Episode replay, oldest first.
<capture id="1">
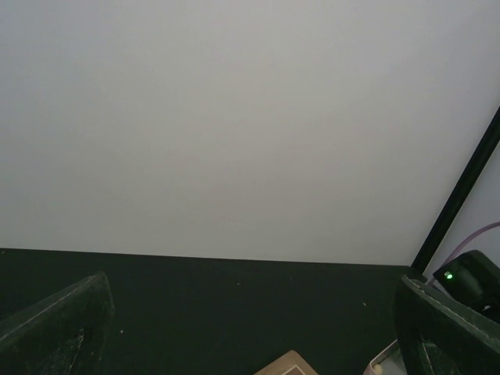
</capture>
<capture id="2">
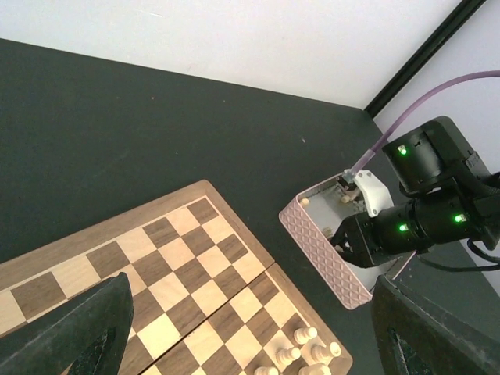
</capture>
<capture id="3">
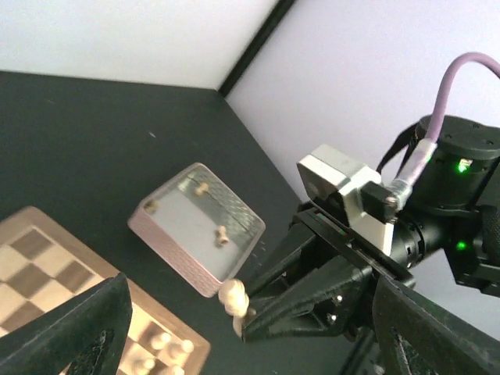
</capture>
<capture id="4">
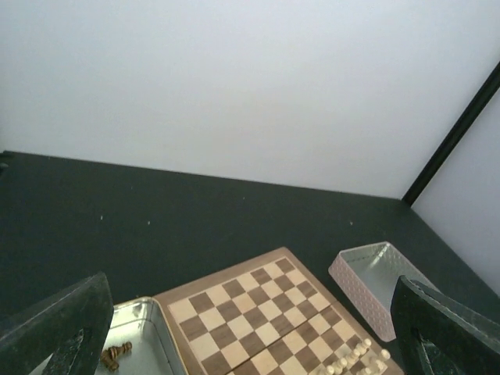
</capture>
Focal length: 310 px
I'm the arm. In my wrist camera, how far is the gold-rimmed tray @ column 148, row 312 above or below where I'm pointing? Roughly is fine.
down: 26 centimetres
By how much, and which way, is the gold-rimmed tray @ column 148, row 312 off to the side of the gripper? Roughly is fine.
left: 14 centimetres
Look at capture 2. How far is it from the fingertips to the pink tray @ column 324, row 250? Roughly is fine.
approximately 34 centimetres
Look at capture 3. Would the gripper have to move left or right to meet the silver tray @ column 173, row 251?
left
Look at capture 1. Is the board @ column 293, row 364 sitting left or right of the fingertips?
right
